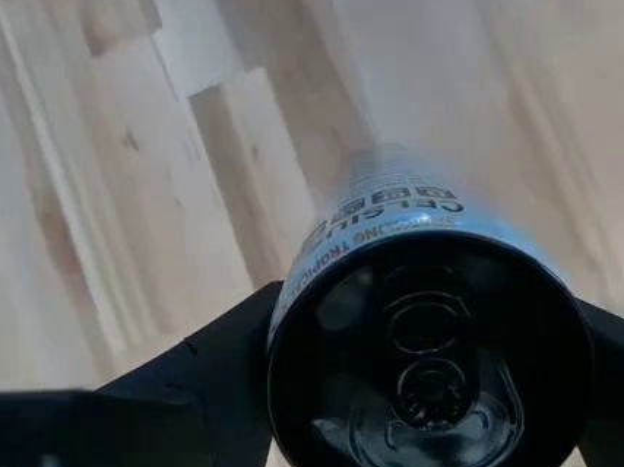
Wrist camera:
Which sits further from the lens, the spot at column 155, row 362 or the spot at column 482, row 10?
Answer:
the spot at column 482, row 10
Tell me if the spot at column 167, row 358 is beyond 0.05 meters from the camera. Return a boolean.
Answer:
true
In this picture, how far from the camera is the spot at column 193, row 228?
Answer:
around 0.259 meters
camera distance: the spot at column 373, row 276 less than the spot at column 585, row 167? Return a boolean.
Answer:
true
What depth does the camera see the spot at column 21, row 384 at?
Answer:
around 0.287 meters
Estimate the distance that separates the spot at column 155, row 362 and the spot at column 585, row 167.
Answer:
around 0.209 meters
